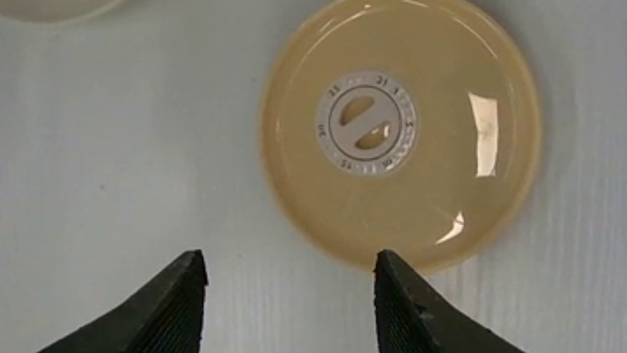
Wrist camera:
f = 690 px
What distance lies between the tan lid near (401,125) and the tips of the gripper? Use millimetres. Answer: 137
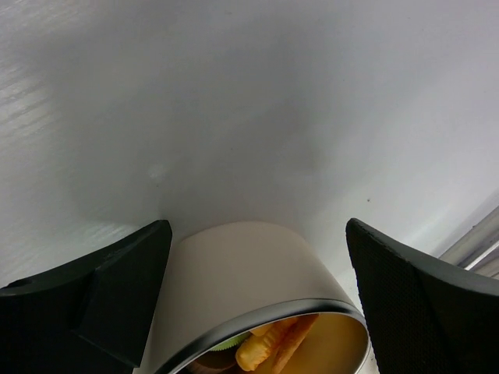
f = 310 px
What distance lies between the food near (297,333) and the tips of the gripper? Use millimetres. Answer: 69
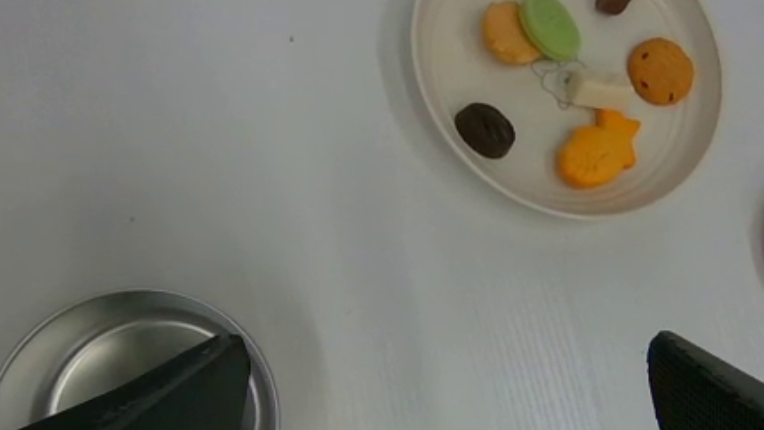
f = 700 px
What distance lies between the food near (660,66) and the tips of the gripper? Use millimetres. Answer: 349
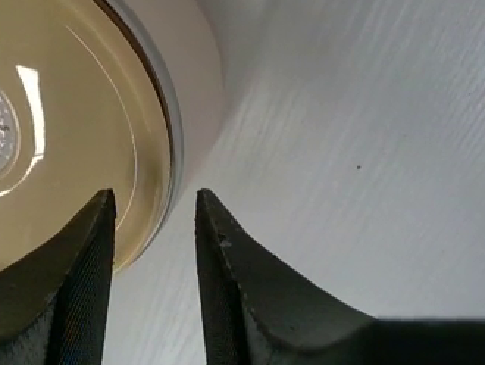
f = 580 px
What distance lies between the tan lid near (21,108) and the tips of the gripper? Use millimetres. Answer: 46
